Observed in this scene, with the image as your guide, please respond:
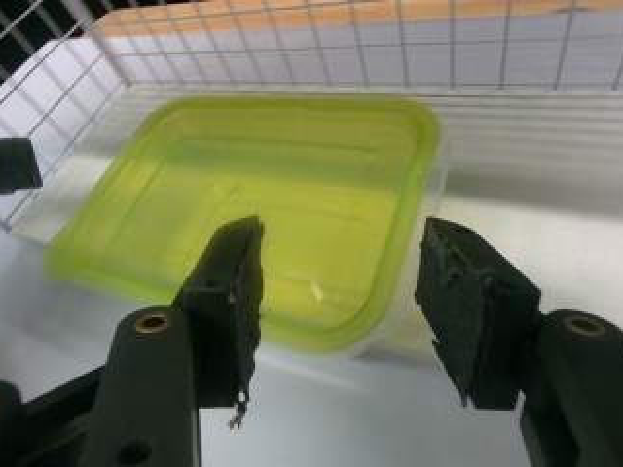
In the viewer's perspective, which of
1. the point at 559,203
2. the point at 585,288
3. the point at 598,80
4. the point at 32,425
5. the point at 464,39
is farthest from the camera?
the point at 464,39

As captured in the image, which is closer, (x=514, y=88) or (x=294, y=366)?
(x=294, y=366)

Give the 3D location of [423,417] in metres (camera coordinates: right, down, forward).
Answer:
(0.043, 0.071, 0.165)

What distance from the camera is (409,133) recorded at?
220 millimetres

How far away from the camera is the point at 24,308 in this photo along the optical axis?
25.9 centimetres

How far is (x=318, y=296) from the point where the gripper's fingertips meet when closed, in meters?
0.073

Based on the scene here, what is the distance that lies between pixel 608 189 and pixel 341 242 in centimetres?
11.5

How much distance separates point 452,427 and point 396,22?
0.870 ft

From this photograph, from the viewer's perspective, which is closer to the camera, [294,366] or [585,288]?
[585,288]

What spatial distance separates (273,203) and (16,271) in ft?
0.643

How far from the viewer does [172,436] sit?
0.163 feet

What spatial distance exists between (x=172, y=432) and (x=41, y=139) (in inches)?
15.73

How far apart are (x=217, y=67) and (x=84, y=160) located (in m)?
0.124

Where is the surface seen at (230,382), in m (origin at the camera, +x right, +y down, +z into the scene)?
(-0.015, 0.027, 0.077)

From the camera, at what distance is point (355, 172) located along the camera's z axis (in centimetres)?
21.6

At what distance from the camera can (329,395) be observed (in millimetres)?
179

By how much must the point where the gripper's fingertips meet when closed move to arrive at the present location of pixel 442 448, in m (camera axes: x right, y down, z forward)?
(0.043, 0.073, 0.045)

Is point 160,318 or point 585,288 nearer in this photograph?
point 160,318

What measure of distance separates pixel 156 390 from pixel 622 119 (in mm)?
232

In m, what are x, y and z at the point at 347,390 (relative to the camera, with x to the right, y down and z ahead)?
(0.015, 0.066, 0.179)

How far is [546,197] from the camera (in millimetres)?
188

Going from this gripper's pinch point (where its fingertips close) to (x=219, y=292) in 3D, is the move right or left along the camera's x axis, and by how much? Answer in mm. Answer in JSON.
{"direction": "left", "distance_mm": 21}

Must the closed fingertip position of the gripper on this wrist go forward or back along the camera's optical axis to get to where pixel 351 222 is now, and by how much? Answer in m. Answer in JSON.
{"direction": "forward", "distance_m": 0.086}

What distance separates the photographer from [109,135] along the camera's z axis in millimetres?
318

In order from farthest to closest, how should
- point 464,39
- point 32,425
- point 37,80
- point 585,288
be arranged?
point 37,80, point 464,39, point 585,288, point 32,425

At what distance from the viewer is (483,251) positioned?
3.29 inches

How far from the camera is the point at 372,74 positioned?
0.275 meters
